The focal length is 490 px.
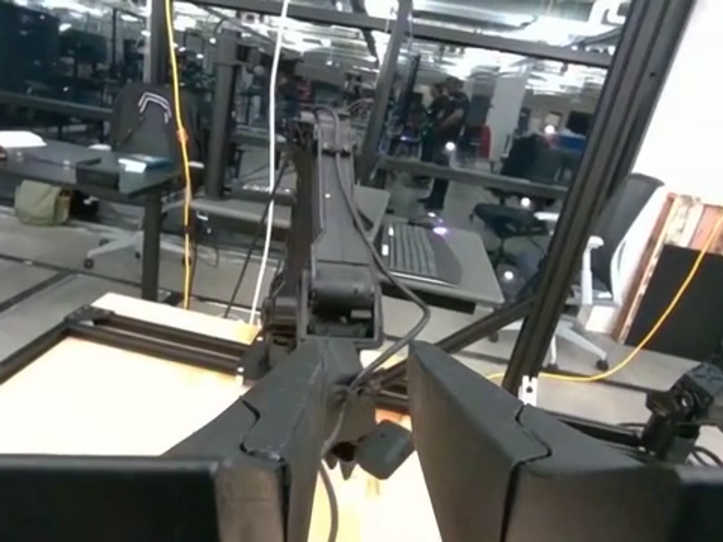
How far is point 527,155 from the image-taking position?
146.75 inches

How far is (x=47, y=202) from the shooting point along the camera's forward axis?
11.018 feet

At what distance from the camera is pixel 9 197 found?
3.604 m

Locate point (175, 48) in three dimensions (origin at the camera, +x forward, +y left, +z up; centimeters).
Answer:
(326.5, 128.7, 153.6)

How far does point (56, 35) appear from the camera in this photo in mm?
3368

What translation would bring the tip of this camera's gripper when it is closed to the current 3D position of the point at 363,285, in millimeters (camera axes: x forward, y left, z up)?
(361, -1, 6)

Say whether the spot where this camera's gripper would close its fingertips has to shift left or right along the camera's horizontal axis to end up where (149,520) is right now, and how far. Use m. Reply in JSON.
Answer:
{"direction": "left", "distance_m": 0.016}

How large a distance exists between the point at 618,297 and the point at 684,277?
1.750 ft

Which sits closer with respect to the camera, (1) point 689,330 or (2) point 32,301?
(2) point 32,301

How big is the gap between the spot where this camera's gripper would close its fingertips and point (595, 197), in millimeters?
623

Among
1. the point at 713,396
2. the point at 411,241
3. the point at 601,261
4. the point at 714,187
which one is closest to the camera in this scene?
the point at 713,396

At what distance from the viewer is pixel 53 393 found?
64.9 cm

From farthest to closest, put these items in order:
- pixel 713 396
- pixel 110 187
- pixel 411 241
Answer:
1. pixel 110 187
2. pixel 411 241
3. pixel 713 396

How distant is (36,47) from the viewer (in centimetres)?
338.9

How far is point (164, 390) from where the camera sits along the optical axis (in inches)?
28.03

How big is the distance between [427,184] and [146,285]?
2211 millimetres

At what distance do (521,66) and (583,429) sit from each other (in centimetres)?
332.8

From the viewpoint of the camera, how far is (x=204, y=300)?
297.3 cm

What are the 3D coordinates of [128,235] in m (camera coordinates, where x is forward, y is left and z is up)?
(3.461, 1.721, 0.262)

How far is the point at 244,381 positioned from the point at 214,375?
52mm

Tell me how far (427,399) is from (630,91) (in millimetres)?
635

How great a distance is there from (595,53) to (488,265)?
2888 millimetres

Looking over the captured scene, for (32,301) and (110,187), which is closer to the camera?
(110,187)

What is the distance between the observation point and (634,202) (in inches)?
111.28

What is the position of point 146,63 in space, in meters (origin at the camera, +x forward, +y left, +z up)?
(3.410, 1.559, 1.504)

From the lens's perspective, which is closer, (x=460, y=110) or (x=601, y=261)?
(x=601, y=261)

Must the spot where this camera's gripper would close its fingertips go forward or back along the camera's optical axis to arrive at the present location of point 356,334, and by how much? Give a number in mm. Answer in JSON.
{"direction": "forward", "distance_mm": 366}
